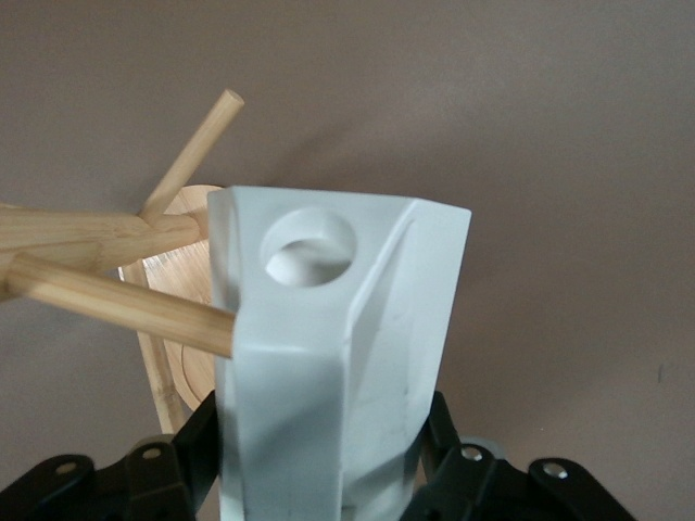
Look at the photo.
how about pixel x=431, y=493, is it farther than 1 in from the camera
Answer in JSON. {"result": true}
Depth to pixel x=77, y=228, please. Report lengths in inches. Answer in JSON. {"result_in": 5.3}
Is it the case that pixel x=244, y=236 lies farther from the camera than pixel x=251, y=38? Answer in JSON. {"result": false}
